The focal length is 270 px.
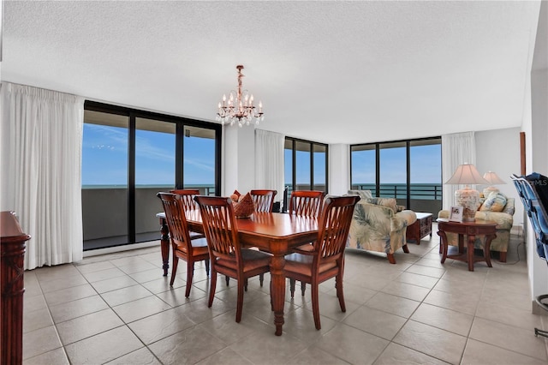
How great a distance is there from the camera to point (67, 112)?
3758 mm

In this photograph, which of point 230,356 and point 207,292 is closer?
point 230,356

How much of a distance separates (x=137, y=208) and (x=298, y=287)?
4.11 metres

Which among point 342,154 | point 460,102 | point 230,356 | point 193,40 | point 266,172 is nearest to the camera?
point 230,356

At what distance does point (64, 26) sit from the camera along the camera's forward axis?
2.18 m

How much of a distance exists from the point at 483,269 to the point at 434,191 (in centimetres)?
501

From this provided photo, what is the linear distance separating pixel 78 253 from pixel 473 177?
5.40m

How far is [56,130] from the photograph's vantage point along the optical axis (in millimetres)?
3668

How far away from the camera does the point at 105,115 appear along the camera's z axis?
5.11m

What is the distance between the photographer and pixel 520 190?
167 cm

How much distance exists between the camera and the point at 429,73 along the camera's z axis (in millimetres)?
3090

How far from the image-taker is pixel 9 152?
3359mm

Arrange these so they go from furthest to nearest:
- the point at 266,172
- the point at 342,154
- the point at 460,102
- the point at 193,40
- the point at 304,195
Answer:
the point at 342,154 → the point at 266,172 → the point at 460,102 → the point at 304,195 → the point at 193,40

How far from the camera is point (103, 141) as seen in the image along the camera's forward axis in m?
5.32

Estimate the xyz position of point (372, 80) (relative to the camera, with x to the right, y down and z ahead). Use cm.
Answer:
(120, -124, 334)

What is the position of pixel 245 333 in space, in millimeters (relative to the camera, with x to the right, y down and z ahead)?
(-204, 1077, 1945)

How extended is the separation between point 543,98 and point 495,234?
189 centimetres

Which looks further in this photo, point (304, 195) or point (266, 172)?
point (266, 172)

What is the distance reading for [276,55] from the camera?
265 centimetres

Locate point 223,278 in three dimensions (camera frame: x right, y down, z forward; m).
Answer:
(-0.57, 1.10, 3.12)

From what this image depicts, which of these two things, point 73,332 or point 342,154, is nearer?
point 73,332

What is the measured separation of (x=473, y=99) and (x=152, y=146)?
229 inches

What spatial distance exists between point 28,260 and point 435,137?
27.7 ft
